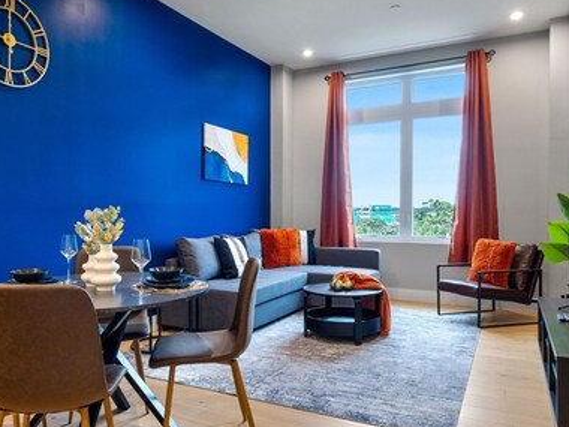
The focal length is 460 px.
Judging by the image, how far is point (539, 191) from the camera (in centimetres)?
530

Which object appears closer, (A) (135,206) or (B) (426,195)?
(A) (135,206)

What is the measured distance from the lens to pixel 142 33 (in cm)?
417

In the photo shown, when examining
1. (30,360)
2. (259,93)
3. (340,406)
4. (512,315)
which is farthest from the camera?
(259,93)

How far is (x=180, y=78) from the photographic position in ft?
15.3

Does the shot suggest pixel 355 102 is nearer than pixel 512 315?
No

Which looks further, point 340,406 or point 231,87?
point 231,87

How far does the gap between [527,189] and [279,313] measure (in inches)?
124

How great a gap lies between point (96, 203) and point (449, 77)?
14.6 feet

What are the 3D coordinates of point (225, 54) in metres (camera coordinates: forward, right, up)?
(5.46, -0.72, 1.89)

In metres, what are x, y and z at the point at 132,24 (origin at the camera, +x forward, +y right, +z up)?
(4.04, -1.37, 1.69)

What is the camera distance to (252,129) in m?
6.07

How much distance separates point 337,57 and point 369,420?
15.8 feet

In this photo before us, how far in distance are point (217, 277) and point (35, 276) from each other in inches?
107

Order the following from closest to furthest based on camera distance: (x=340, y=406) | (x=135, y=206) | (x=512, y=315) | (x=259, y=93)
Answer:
(x=340, y=406) < (x=135, y=206) < (x=512, y=315) < (x=259, y=93)

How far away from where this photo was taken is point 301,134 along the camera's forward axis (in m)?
6.61

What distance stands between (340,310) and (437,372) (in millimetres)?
1229

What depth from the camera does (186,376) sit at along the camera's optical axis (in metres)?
3.08

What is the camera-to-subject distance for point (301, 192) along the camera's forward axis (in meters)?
6.60

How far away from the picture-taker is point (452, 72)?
5787mm

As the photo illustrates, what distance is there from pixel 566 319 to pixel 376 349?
1.32m

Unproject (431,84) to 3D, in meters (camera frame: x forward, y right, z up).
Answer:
(5.88, 1.83, 1.61)

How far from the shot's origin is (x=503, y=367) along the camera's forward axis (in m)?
3.35
